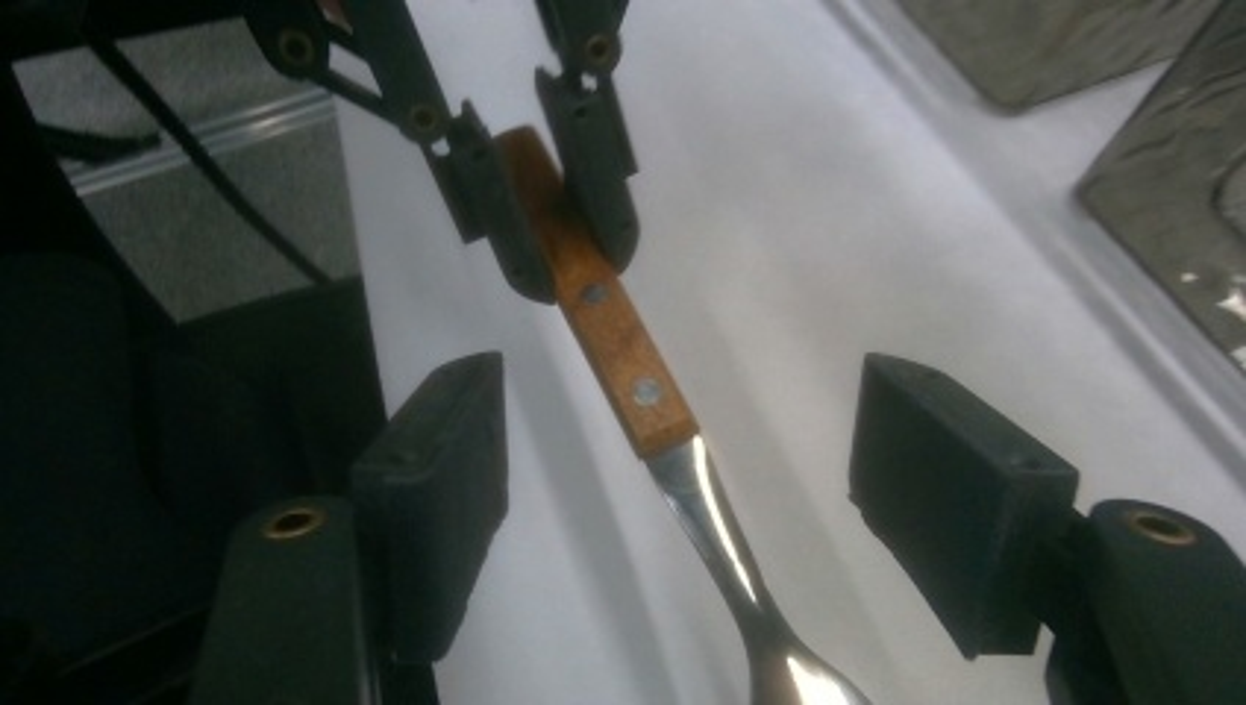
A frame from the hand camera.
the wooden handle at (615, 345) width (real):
0.013 m
